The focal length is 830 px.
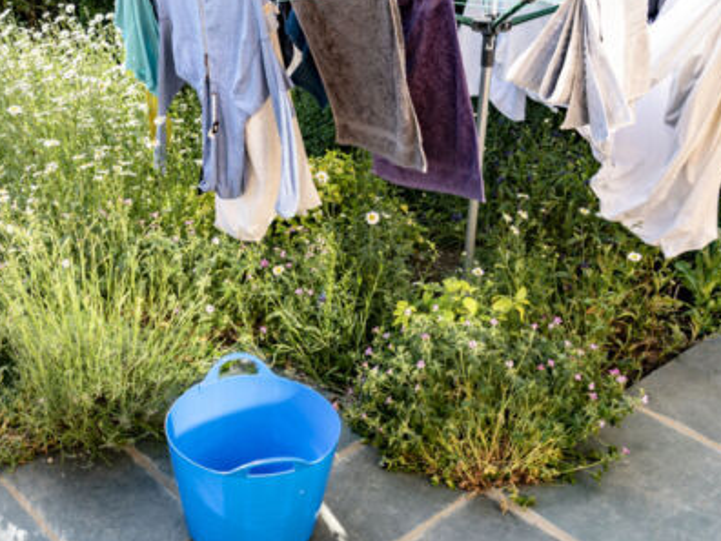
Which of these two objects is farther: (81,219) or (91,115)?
(91,115)

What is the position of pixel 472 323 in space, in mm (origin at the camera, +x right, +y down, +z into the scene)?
(369, 178, 2857)

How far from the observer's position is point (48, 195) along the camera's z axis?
346 centimetres

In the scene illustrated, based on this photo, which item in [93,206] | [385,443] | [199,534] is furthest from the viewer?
[93,206]

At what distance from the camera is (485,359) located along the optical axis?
111 inches

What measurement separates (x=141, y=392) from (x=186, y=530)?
53 cm

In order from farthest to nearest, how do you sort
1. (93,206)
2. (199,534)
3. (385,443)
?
(93,206), (385,443), (199,534)

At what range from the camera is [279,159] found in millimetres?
3022

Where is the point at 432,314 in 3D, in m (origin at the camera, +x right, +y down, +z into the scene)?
(0.25, 0.15, 2.98)

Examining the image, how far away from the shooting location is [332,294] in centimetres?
316

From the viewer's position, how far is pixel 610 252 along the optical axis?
3546 millimetres

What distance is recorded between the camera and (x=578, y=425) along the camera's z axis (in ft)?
9.30

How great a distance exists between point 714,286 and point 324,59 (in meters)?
2.07

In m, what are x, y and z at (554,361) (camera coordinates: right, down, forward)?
(0.64, 0.30, 2.87)

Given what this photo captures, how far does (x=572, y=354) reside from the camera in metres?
2.97

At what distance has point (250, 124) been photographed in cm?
288

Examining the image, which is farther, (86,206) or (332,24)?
(86,206)

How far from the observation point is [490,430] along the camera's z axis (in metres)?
2.76

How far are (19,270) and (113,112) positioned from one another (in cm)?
129

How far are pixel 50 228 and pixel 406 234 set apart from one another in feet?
4.85

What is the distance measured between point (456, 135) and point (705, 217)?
1045 millimetres

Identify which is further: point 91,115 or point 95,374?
point 91,115

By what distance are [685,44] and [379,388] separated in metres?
1.51
